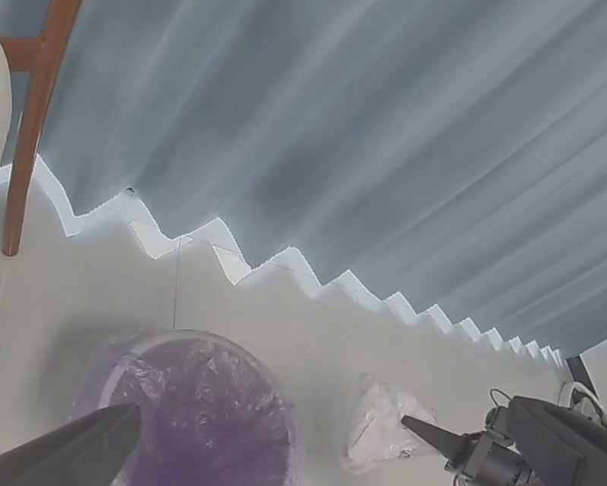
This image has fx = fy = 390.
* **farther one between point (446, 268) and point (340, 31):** point (446, 268)
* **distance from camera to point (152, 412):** 41.9 cm
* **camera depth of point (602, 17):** 50.9 cm
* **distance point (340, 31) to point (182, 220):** 48.5 cm
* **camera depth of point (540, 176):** 81.3 cm
